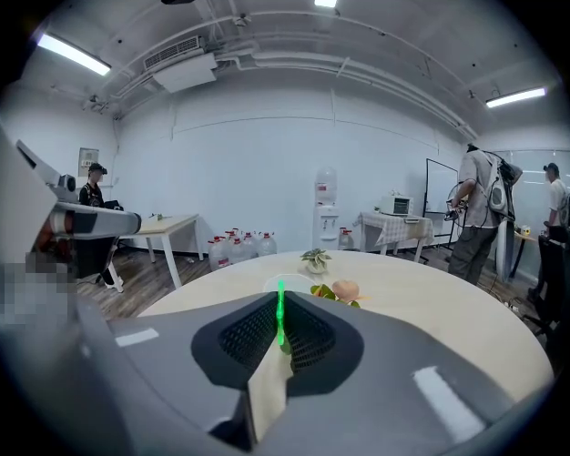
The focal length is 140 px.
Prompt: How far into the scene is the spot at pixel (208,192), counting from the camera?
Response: ~185.7 centimeters

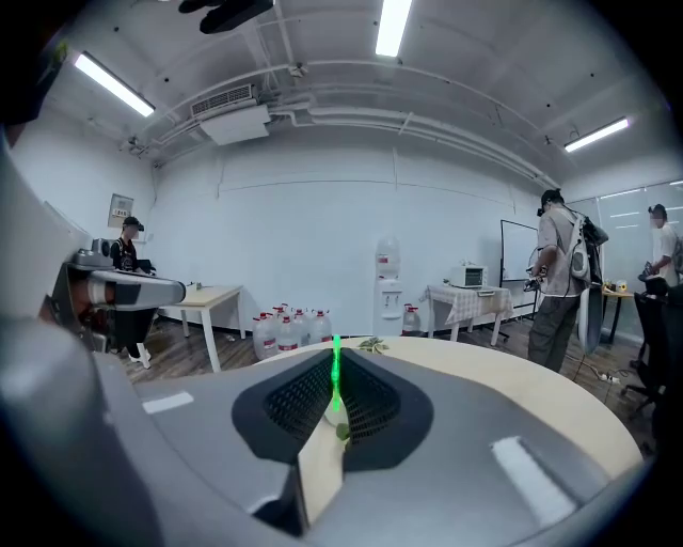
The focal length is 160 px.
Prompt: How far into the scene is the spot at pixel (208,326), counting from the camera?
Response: ~107.6 centimeters

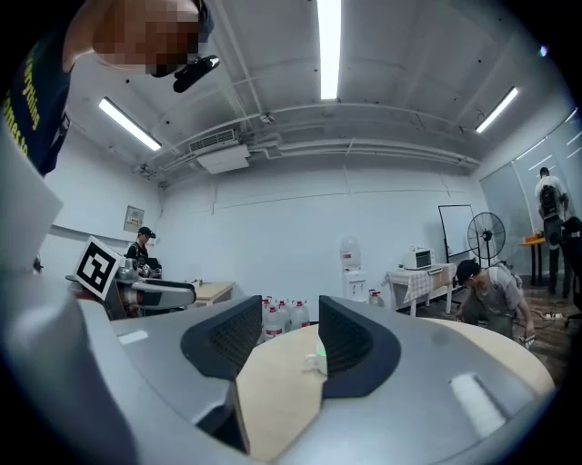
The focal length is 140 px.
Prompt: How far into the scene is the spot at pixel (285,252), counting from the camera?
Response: ~217.1 centimeters

